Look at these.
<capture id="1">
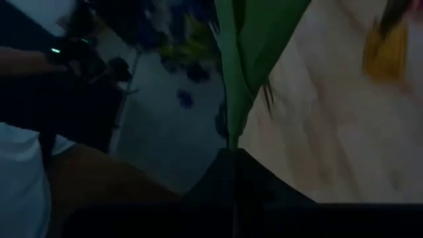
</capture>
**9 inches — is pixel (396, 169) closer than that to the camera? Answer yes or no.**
no

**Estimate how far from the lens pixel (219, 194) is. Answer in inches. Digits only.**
2.4

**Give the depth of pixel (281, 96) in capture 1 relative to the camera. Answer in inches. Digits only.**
19.2

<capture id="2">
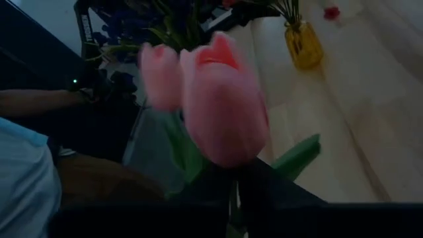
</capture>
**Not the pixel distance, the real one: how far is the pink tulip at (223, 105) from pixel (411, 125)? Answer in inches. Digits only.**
14.2

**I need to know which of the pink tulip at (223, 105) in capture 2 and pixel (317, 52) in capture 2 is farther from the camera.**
pixel (317, 52) in capture 2

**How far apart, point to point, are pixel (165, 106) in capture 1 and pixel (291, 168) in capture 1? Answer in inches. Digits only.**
74.5

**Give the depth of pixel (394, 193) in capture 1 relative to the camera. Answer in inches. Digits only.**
12.0

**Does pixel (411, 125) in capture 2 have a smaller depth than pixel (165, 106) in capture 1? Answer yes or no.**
yes

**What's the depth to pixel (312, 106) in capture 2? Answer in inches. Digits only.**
16.5

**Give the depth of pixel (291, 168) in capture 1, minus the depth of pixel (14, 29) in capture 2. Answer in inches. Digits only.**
-62.0

